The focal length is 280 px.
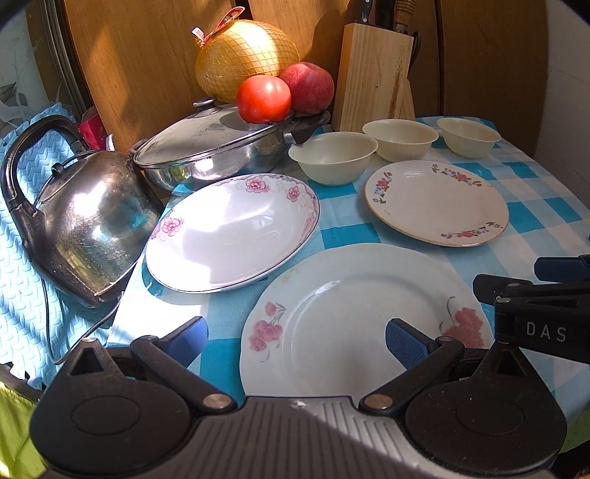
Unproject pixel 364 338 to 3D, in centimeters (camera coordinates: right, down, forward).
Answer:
(4.7, 5.8, 18.3)

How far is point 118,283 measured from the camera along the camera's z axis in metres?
0.335

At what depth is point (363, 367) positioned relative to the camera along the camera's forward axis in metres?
0.169

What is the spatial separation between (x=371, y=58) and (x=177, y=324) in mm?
476

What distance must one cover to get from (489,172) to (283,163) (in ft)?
1.063

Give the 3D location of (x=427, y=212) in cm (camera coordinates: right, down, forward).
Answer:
(14.2, -4.7, 27.3)

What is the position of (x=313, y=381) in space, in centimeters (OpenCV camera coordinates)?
(1.0, 8.2, 16.7)

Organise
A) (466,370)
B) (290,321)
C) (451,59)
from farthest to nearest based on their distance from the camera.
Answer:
(451,59), (290,321), (466,370)

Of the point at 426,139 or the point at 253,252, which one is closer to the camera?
the point at 253,252

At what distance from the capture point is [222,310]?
22.9 centimetres

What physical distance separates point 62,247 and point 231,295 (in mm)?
259

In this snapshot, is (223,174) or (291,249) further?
(223,174)

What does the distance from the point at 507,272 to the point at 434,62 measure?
0.483 metres

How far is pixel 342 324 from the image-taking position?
0.194 metres

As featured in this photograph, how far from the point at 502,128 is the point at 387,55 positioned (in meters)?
0.408

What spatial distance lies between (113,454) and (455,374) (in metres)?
0.103

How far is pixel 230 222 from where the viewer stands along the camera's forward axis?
32.0 cm

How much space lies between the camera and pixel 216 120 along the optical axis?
1.095 ft

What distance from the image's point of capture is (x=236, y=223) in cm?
31.8

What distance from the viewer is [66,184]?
26.8cm

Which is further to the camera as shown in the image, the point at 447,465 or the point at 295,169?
the point at 295,169

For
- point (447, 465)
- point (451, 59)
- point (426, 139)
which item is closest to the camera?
point (447, 465)

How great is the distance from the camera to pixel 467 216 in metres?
0.259
